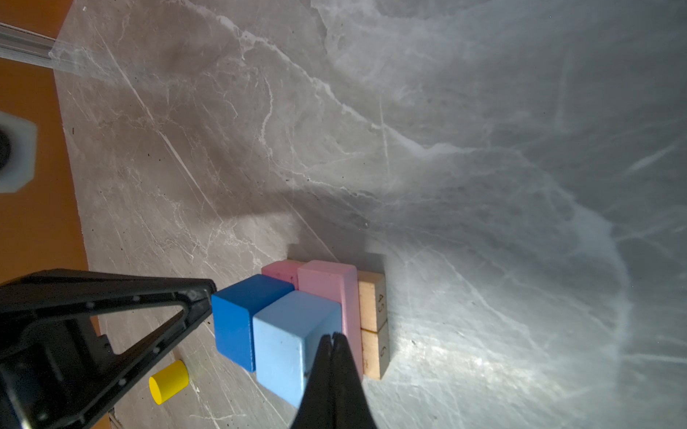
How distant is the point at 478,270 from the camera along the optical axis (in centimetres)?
11.4

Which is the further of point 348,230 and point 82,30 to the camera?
point 82,30

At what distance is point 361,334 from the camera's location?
133mm

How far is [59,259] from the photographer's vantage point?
1.495ft

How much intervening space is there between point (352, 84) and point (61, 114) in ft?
2.127

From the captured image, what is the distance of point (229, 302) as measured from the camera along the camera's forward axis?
116 mm

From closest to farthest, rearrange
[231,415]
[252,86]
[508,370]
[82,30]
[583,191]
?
[583,191] < [508,370] < [252,86] < [231,415] < [82,30]

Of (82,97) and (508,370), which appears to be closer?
(508,370)

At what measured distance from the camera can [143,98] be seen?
0.261 metres

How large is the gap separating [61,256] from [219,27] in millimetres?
573

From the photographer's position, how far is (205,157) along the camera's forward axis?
21.4cm

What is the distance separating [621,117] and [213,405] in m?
0.374

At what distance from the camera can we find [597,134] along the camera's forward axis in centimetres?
8.9

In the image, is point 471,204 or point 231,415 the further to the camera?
point 231,415

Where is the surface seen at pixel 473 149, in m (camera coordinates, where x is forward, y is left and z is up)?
(0.108, -0.056, 0.027)

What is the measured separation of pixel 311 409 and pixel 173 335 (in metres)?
0.098

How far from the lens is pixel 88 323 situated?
0.380ft

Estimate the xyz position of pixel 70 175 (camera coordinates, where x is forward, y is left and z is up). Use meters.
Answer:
(0.470, 0.553, 0.073)

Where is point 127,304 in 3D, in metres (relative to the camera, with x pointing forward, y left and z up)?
(0.109, 0.099, -0.038)

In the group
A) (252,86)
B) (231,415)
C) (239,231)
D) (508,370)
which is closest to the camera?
(508,370)

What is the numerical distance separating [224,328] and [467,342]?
0.117 m

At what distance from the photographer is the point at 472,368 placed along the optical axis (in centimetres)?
12.1

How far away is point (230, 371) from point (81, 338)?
156 millimetres
